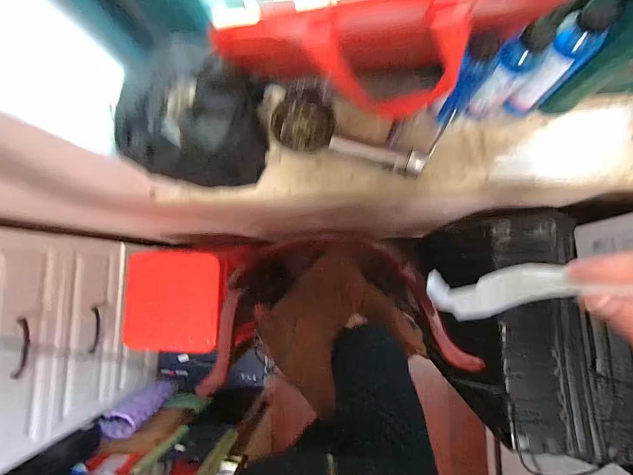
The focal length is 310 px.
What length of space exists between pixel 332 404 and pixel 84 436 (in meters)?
0.725

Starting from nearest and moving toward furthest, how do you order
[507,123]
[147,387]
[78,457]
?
[507,123] → [78,457] → [147,387]

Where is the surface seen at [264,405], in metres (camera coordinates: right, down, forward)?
(-0.220, 0.705, 1.283)

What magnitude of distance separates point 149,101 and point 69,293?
32.50 inches

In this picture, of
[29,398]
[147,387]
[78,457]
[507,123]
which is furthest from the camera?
[147,387]

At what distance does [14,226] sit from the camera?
74.1 cm

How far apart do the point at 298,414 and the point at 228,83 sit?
1389mm

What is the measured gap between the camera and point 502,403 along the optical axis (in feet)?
2.008

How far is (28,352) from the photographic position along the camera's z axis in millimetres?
731

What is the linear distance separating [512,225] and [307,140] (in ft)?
1.621

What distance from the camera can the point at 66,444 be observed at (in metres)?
0.844

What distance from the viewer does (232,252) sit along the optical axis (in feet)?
3.284

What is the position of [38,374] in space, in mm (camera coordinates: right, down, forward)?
(-695, 342, 763)

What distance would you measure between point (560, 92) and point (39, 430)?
1.283 meters

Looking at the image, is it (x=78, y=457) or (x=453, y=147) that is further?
(x=78, y=457)

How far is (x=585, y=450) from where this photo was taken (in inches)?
23.33

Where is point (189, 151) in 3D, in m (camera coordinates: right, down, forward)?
(-0.133, -0.090, 0.318)

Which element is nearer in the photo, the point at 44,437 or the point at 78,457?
the point at 44,437

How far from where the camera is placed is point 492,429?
2.228 ft

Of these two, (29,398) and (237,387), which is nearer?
(29,398)

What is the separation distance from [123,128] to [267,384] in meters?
1.228

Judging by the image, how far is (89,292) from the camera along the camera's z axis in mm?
930

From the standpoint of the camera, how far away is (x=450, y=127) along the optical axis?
0.457m
